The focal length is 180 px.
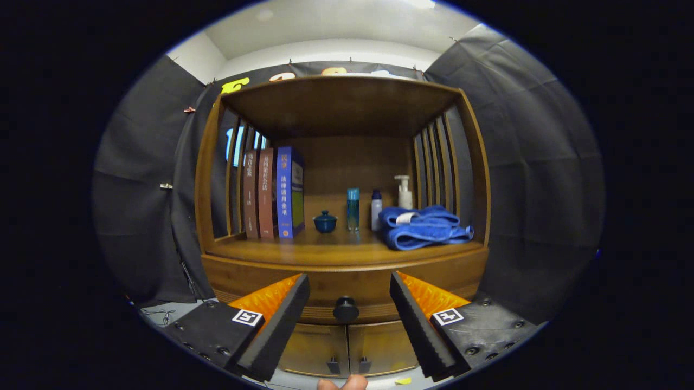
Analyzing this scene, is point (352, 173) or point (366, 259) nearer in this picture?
point (366, 259)

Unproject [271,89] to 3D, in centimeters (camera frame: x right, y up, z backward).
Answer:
(-16.0, 26.2, -25.9)

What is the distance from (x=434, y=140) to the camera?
44.5cm

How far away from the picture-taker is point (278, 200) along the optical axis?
16.70 inches

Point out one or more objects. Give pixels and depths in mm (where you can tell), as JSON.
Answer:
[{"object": "white bottle", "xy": [376, 208]}, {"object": "blue bottle", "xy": [352, 208], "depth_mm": 503}, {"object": "wooden cabinet", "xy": [341, 162], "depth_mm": 596}, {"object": "folded blue towel", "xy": [423, 227], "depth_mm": 306}, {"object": "drawer", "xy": [347, 282], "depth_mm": 232}, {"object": "countertop", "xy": [325, 252], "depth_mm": 316}]

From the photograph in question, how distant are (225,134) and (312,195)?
0.88m

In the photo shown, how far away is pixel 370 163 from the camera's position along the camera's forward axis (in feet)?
1.97

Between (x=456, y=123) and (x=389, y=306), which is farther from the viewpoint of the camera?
(x=456, y=123)

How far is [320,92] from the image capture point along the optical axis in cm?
30.2

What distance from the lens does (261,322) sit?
0.06m

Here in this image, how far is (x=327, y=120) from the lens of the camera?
0.46m

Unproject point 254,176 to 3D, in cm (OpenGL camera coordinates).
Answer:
(-24.8, 7.4, -40.1)

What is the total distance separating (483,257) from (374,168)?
465mm

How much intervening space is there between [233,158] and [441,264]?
0.49m

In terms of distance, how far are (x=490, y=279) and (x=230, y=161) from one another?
1137mm

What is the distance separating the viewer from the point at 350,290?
0.23 meters

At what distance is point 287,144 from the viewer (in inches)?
23.07

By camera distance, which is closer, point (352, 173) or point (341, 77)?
point (341, 77)
